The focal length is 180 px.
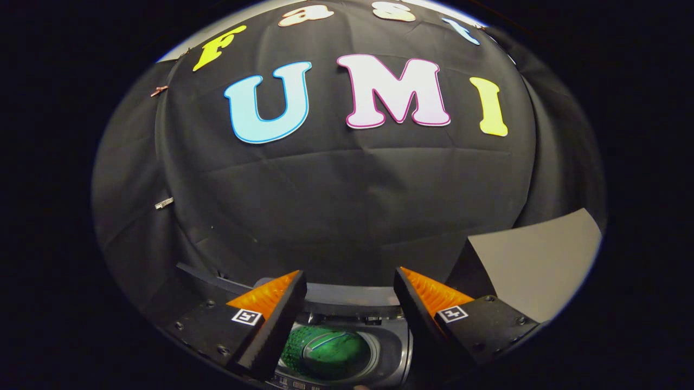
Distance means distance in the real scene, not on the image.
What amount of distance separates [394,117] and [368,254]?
0.577 meters

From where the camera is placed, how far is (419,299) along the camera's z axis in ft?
0.303

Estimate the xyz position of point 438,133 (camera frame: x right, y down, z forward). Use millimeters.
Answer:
(284, -260, 491)

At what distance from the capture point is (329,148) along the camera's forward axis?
0.510m

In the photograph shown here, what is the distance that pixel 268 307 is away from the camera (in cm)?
8.0

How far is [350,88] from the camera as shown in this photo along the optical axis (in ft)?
1.399

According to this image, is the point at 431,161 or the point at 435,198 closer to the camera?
the point at 431,161

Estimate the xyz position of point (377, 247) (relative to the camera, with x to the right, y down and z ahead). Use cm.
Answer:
(10.2, 20.3, 67.0)

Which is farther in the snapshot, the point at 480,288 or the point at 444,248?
the point at 444,248

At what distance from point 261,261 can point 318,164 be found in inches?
22.47

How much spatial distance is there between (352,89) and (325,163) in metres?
0.284

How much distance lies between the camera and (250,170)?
0.524m

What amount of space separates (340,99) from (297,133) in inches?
6.90

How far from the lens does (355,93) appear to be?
0.435 metres

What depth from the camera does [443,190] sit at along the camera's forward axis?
0.574 m

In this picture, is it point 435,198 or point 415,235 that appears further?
point 415,235

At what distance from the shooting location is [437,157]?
52.6 centimetres
